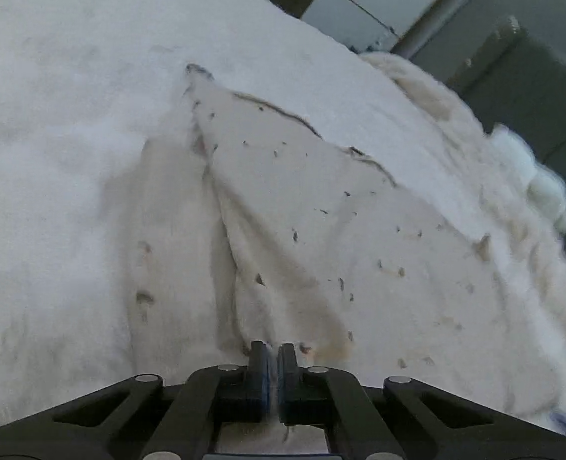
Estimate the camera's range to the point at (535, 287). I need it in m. 0.705
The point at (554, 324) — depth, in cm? 65.6
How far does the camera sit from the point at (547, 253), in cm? 76.3
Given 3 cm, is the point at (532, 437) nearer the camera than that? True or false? false
